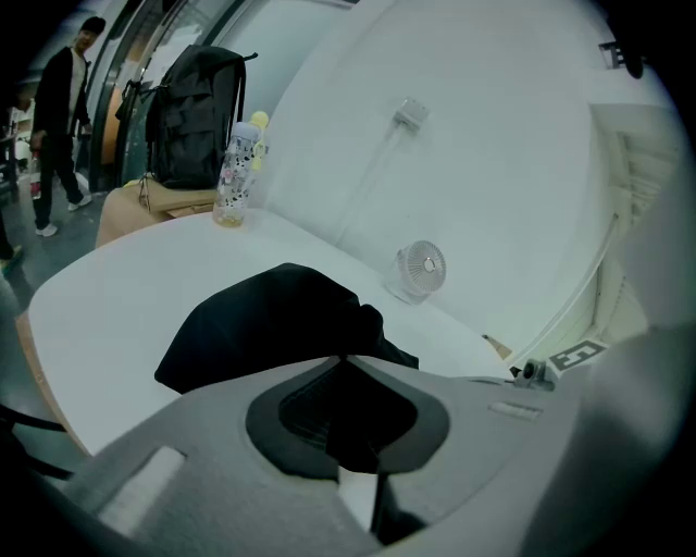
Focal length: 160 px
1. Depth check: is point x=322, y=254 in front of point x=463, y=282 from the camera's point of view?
yes
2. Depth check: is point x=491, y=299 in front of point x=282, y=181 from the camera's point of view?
no
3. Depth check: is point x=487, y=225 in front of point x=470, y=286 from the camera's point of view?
yes
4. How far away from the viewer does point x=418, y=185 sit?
48 cm
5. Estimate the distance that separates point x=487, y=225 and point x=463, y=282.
26 cm
